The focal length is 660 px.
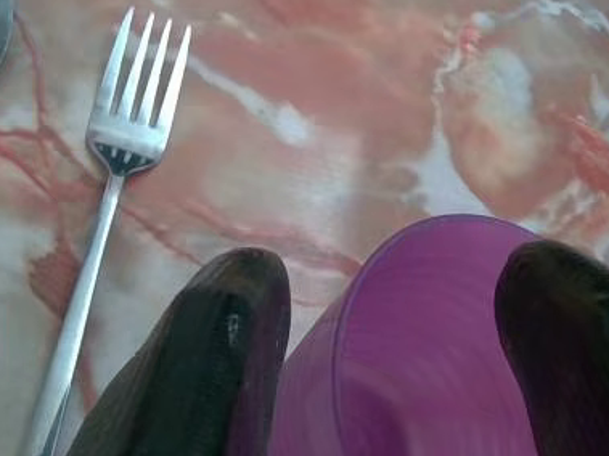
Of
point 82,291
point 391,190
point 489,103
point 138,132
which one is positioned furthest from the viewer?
point 489,103

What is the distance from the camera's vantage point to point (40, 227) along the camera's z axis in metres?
0.18

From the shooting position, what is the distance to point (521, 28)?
0.32 meters

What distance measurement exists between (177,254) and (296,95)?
81 mm

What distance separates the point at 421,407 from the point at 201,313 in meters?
0.13

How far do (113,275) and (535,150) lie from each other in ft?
0.62

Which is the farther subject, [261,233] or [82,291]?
[261,233]

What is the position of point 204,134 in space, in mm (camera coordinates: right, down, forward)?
(-33, -31, 218)

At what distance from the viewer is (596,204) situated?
0.28 meters

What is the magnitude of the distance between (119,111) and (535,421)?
16.1 centimetres

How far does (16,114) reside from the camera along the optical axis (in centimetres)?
19.6

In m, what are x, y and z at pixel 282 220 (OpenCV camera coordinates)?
(-0.007, -0.002, 0.215)

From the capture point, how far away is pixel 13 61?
0.20 meters

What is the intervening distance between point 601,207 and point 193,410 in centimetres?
26.4

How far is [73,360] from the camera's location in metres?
0.17

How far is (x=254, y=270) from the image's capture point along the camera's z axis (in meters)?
0.10

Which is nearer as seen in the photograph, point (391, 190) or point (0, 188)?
point (0, 188)

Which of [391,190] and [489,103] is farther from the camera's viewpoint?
[489,103]

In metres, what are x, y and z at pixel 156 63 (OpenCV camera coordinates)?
(-0.049, -0.055, 0.221)

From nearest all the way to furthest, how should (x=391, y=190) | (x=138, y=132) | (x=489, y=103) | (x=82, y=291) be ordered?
(x=82, y=291) < (x=138, y=132) < (x=391, y=190) < (x=489, y=103)

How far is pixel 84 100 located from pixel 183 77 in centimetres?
3.5

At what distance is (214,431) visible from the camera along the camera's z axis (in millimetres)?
62

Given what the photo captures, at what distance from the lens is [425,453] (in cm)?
19.0
